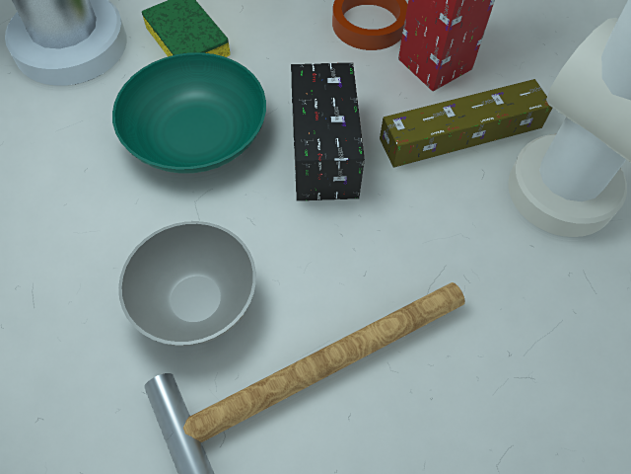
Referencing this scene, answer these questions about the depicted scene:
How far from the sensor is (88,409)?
1.755 ft

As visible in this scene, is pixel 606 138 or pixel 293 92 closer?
pixel 606 138

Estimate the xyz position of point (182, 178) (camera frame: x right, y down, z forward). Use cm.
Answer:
(-14.8, -6.6, 66.2)

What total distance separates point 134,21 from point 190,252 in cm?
37.4

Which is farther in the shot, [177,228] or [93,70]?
[93,70]

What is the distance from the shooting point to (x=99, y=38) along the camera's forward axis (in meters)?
0.721

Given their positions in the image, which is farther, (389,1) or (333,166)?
(389,1)

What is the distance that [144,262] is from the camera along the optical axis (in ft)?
1.888

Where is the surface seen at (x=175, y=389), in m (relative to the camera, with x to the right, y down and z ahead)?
(-0.124, 0.135, 0.525)

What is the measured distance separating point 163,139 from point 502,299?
41.2 cm

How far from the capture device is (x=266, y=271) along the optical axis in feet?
1.988

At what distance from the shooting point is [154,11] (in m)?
0.756

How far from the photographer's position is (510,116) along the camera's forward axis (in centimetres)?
66.0

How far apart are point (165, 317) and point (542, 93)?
19.03 inches

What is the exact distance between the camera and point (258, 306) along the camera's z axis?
23.08 inches

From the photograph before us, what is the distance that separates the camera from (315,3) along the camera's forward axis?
0.808 meters

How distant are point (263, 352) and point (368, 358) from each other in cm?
9.9
